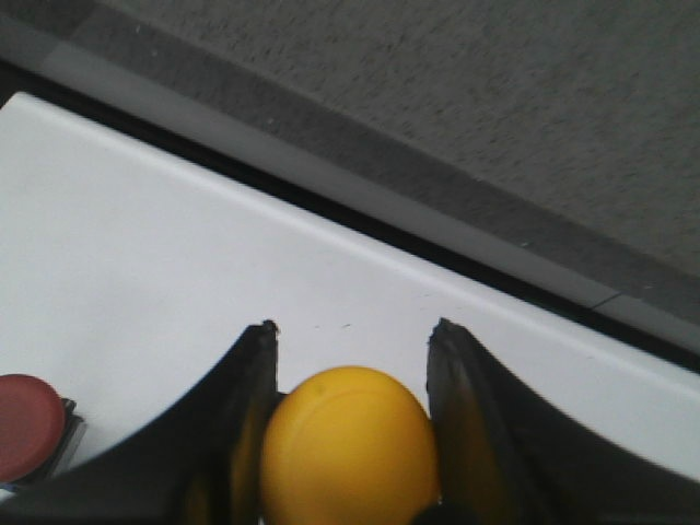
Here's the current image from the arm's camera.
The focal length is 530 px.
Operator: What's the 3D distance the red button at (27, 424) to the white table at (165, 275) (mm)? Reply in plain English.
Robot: Taking depth into account, the red button at (27, 424) and the white table at (165, 275) are 127 millimeters apart.
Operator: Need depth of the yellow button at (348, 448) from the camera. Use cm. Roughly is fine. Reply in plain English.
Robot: Measured from the camera, the yellow button at (348, 448) is 10 centimeters away.
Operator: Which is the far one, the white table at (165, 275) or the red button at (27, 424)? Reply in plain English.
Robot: Between the white table at (165, 275) and the red button at (27, 424), the greater distance from the camera belongs to the white table.
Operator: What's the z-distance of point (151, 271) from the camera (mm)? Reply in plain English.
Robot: Point (151, 271) sits 314 millimeters from the camera.
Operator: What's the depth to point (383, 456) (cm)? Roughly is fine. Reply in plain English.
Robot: The distance from the camera to point (383, 456) is 10 centimeters.
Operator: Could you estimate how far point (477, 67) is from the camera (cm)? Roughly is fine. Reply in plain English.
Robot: Seen from the camera, point (477, 67) lies at a depth of 34 centimeters.
